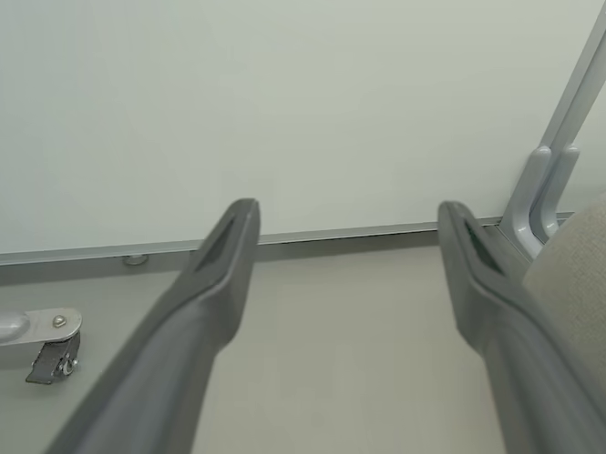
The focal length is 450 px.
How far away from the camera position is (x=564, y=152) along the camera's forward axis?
756 mm

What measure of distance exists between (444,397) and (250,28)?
1.794 feet

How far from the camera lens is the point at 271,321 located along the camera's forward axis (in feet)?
2.261

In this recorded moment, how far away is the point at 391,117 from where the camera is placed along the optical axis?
0.629 metres

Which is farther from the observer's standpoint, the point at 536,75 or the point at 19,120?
the point at 536,75

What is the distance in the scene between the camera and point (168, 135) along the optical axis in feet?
1.854

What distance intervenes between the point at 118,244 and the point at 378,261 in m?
0.435

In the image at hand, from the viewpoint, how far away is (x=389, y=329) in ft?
2.298

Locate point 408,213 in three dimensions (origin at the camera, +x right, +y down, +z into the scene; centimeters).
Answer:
(18.8, -2.5, 76.6)

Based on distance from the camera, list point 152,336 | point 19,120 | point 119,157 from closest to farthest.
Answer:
point 152,336
point 19,120
point 119,157

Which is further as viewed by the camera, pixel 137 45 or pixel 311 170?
pixel 311 170

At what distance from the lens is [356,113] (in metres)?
0.610

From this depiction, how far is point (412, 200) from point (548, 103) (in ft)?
0.898

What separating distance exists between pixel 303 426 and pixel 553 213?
62.4 cm

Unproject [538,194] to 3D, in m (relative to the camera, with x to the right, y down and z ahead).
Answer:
(0.452, -0.063, 0.811)

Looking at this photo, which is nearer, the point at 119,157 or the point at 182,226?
the point at 119,157

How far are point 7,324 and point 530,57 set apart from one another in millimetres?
778

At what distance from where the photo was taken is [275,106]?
1.882 ft

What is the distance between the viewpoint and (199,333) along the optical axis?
0.255 feet

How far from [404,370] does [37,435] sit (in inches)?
18.21

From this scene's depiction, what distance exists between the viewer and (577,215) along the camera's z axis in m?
0.520

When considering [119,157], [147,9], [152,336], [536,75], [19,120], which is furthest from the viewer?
[536,75]

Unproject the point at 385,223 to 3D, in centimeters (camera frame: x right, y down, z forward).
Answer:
(14.8, -0.8, 76.7)
